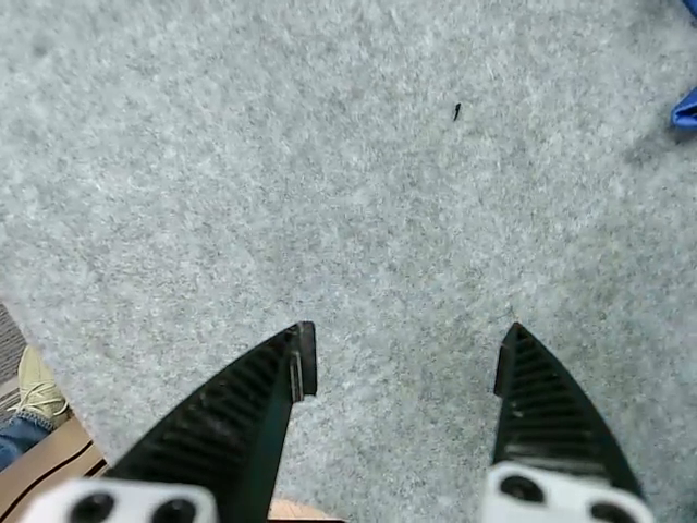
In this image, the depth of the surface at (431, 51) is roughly 211 mm.
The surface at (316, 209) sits 222 mm from the camera.
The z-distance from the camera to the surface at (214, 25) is 212 mm.
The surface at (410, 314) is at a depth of 227 mm.
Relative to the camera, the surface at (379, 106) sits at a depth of 212 mm.
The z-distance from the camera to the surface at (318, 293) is 228 mm.
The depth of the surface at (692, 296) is 218 mm.
